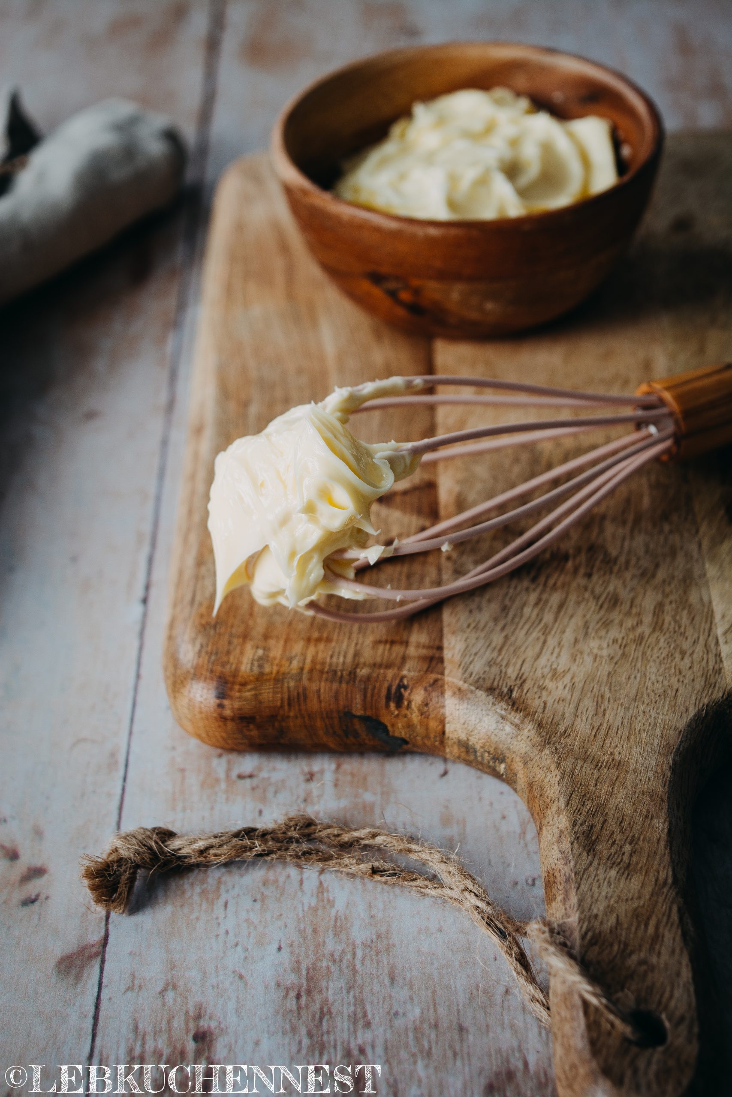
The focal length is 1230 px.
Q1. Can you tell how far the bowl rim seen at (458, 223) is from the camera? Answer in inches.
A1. 14.1 in

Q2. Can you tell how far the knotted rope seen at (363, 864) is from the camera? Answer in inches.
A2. 12.6 in

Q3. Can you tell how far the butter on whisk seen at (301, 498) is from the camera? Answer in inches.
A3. 12.1 in

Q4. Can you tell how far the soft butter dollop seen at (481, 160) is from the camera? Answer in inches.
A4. 15.1 in

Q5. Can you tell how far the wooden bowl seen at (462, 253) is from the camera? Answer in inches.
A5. 14.3 in

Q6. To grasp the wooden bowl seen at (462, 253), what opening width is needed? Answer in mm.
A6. 116 mm

